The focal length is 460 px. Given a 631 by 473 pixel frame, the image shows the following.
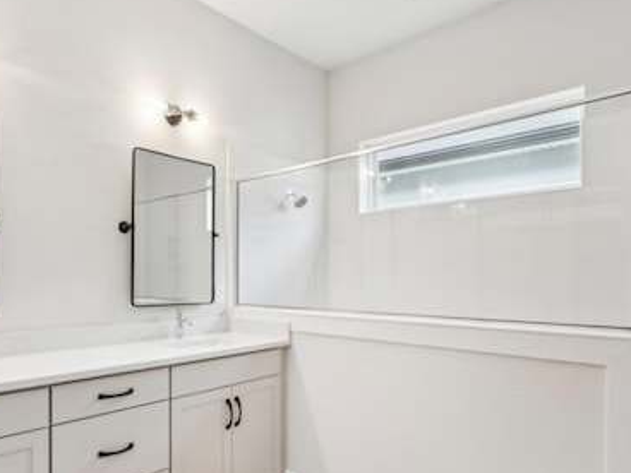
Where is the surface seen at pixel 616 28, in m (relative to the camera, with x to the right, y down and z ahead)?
(1.58, -1.10, 2.90)

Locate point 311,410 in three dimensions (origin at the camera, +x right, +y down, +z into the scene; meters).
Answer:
(-0.03, 0.96, 2.47)

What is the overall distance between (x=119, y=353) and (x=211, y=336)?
767 millimetres

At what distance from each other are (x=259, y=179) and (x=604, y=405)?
2.17m

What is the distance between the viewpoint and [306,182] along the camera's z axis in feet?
9.75

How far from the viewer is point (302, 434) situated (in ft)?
8.19

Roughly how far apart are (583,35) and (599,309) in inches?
73.0

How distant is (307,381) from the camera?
2501mm

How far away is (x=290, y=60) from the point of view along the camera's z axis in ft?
12.2

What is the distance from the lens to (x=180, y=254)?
2724 mm

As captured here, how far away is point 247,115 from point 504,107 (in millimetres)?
1650

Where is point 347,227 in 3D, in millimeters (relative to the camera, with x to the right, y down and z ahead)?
(162, -43, 2718)

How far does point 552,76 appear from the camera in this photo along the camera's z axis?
308 cm

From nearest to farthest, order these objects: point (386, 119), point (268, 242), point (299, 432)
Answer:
point (299, 432) → point (268, 242) → point (386, 119)

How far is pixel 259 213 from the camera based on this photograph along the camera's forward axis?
312 centimetres

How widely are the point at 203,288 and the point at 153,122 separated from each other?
1.02 meters

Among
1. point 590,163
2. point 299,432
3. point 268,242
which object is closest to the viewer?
point 590,163

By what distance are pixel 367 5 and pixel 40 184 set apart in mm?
2291

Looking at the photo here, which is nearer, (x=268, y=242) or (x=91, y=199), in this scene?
(x=91, y=199)

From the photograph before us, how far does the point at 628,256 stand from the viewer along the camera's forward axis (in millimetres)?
1846

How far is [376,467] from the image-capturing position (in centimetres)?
222

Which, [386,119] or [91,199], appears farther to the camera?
[386,119]
